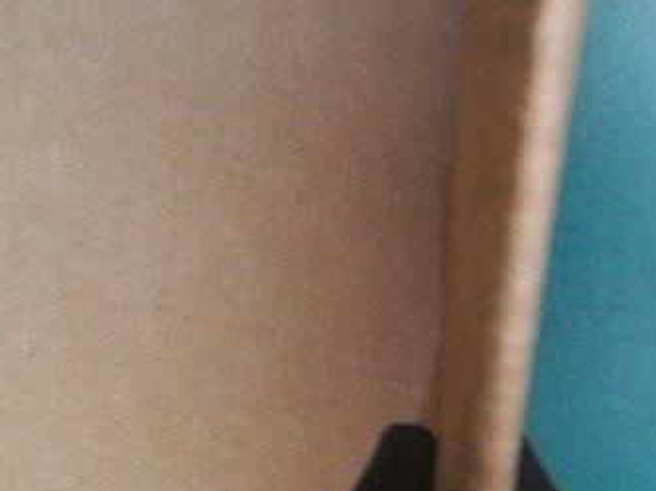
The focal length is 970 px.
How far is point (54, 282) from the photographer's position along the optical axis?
7.69 inches

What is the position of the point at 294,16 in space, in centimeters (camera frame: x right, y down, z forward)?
(-0.6, -3.9, 17.0)

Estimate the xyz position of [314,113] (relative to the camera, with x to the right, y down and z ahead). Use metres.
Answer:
(-0.002, -0.023, 0.174)

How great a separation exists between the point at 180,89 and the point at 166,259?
3.2 cm

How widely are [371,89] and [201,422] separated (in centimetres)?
7.5

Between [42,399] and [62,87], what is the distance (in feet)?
0.21

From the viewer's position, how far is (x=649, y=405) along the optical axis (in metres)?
0.18

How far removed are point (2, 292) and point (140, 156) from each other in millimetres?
41

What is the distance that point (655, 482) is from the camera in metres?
0.18

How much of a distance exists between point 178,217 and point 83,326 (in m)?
0.03

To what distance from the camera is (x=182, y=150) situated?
18.1cm

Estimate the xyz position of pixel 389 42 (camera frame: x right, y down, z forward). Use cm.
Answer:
(1.1, -3.5, 16.7)

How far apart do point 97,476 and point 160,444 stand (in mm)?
16

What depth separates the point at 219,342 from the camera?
0.627ft

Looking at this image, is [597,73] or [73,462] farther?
[73,462]

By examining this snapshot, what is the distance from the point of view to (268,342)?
0.620 feet

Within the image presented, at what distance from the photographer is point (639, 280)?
17.5cm

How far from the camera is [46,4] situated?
0.18 metres

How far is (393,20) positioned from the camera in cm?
16.6
